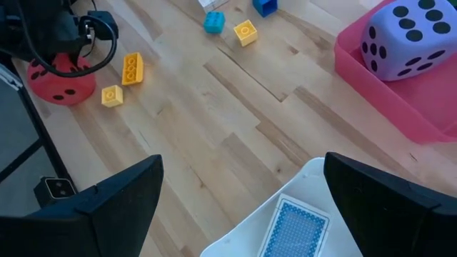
Left/right offset of the blue-backed picture card with respect to the end effector? (Unit: centimetres)
=> 7.1 right
How far is the blue block @ (215, 21) laterally from where the fingertips are? (Unit: centimetres)
=> 3.4 left
Robot, how far forward along the tool axis is the yellow block @ (245, 29) from your fingertips? (Unit: centimetres) Leave out the unit.
=> 34.2
in my own camera frame should I move up or down so I'm pointing straight at the yellow block @ (245, 29)
=> up
What distance along the pointing axis separates the jaws from the blue-backed picture card? (Unit: centimetres) Leave out the unit.
=> 11.5
